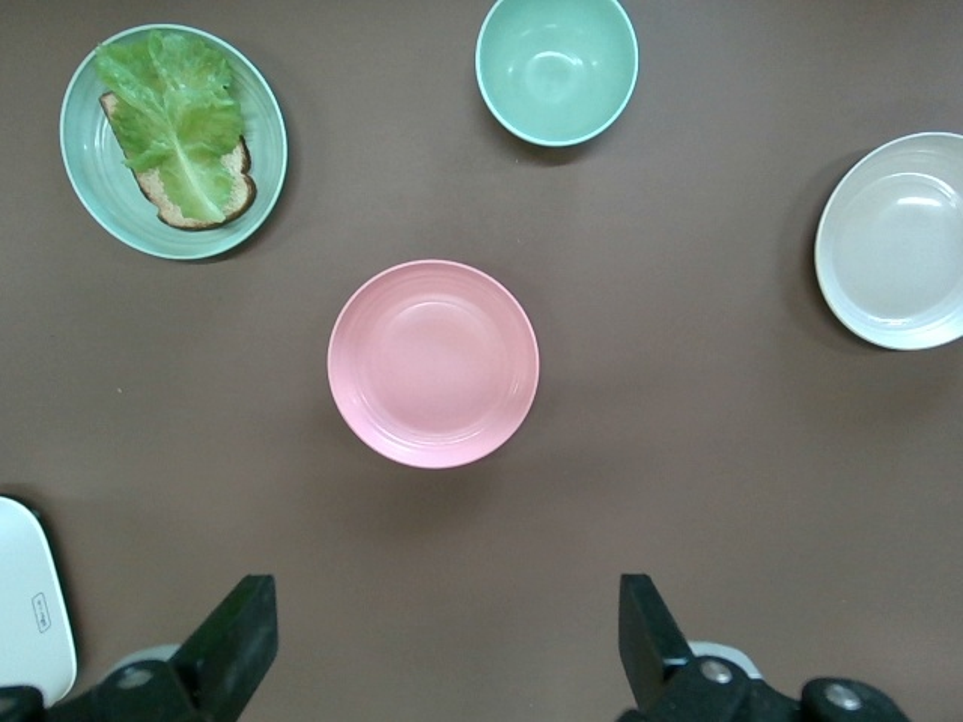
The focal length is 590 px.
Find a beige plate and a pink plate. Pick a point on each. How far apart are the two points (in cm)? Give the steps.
Beige plate: at (899, 241), depth ≈ 54.7 cm
Pink plate: at (434, 363), depth ≈ 56.5 cm
Offset in the image plane ≈ 45.6 cm
Depth offset = 56.5 - 54.7 = 1.8 cm
Straight-line distance = √(offset in the image plane² + depth offset²) = √(45.6² + 1.8²) = 45.6 cm
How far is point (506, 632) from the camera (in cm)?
61.3
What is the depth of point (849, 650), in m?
0.618
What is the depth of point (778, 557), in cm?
60.1
